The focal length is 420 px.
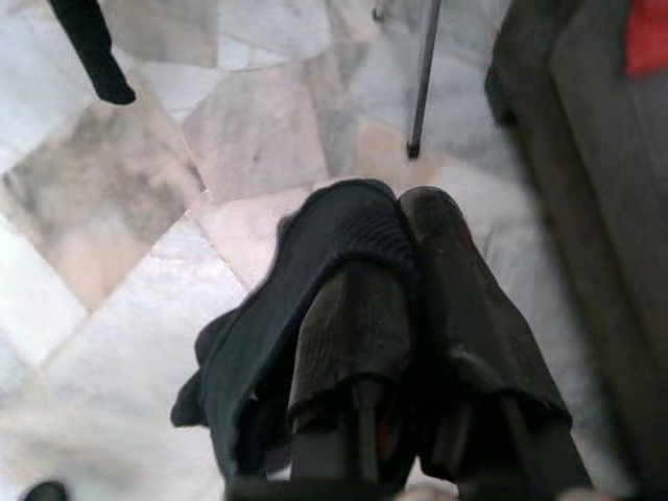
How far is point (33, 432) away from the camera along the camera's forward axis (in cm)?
62.7

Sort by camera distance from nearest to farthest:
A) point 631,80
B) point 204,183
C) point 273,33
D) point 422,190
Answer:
point 422,190 → point 631,80 → point 204,183 → point 273,33

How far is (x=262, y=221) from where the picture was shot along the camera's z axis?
0.795 m

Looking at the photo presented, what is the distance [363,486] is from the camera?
60 millimetres

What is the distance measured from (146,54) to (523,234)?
0.880 meters

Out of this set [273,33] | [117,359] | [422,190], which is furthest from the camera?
[273,33]

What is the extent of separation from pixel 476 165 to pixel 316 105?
36.2 centimetres

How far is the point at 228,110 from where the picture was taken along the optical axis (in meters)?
0.882

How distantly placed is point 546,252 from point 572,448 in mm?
869

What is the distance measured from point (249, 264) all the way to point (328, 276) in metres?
0.710

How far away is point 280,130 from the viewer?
2.874ft

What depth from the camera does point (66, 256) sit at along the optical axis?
730mm

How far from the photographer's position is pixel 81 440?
629mm

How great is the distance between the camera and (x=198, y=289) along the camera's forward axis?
0.733m

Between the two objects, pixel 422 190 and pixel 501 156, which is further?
pixel 501 156

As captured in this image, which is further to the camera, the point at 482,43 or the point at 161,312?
the point at 482,43

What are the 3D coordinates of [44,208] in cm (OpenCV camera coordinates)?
(-52.0, -6.6, 75.8)

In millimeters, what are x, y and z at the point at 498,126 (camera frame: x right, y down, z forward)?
(364, -263, 940)

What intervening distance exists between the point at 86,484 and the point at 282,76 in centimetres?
82.0

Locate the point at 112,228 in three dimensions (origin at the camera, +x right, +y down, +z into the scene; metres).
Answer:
(-0.398, -0.031, 0.758)

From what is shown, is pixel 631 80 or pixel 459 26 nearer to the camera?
pixel 631 80

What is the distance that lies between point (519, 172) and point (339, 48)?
1.612ft

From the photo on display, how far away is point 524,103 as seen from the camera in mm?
810
